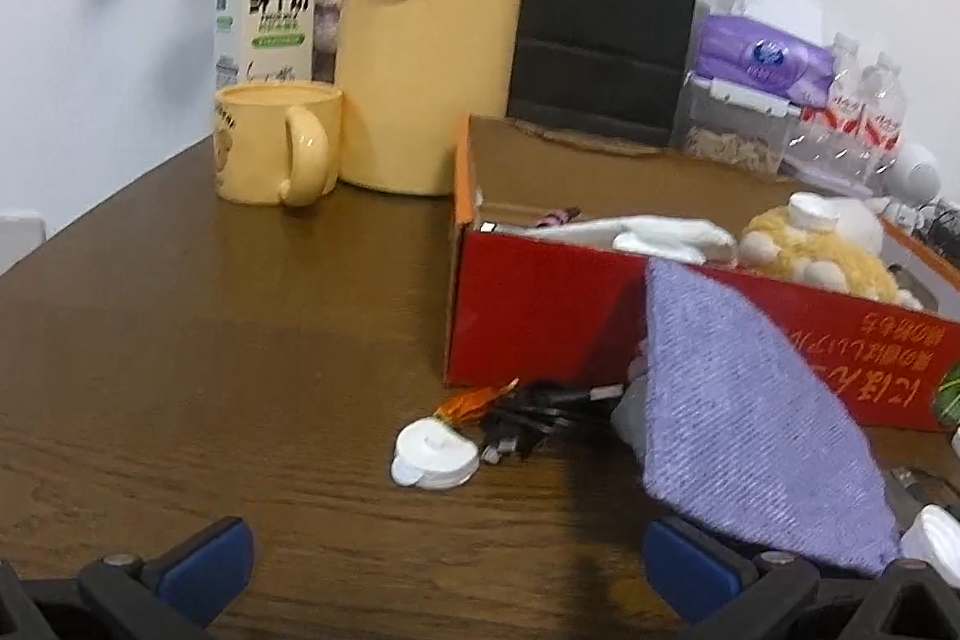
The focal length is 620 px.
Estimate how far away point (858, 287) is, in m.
0.251
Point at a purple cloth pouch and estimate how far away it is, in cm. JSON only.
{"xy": [752, 450], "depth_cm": 17.4}
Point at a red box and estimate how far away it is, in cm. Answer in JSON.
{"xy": [533, 308], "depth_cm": 23.2}
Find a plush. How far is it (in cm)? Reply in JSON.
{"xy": [817, 241], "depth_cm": 27.9}
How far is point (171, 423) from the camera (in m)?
0.219
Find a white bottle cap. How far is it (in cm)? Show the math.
Pixel: (433, 457)
Edges: (395, 448), (478, 460)
Span in pixels = √((478 - 395)² + (460 - 448)²) = 84 px
Actual span ≈ 2.8 cm
Distance = focal length × actual span / span in pixels = 620 × 2.8 / 84 = 20.7 cm
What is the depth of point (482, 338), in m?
0.240
